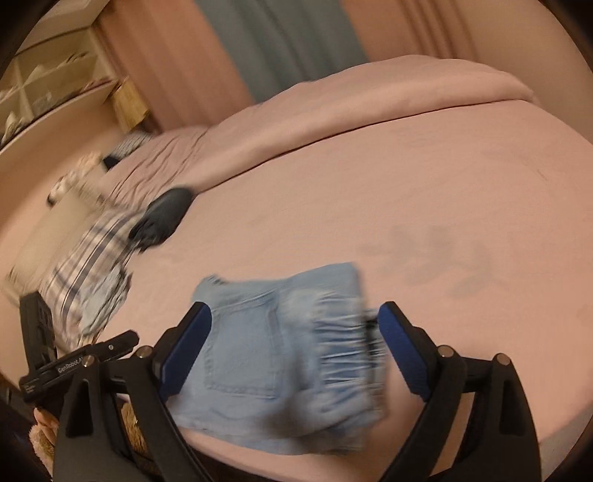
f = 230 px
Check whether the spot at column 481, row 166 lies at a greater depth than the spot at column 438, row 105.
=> no
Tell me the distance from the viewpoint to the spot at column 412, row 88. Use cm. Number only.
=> 42.8
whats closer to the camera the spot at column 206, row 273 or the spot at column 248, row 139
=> spot at column 206, row 273
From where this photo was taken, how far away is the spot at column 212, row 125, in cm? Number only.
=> 135.1
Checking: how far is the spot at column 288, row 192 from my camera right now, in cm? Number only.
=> 45.0
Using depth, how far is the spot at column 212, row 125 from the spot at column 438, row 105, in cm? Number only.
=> 141.3
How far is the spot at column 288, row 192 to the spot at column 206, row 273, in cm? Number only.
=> 22.4
